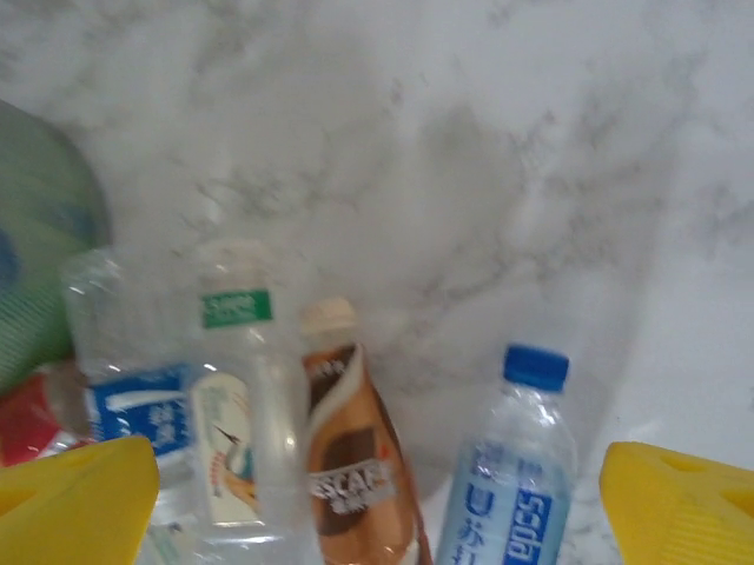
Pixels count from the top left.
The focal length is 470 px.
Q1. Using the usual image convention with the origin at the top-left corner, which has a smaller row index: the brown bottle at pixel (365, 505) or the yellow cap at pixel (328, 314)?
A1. The yellow cap.

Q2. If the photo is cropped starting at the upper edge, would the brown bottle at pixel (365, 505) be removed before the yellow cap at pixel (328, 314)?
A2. No.

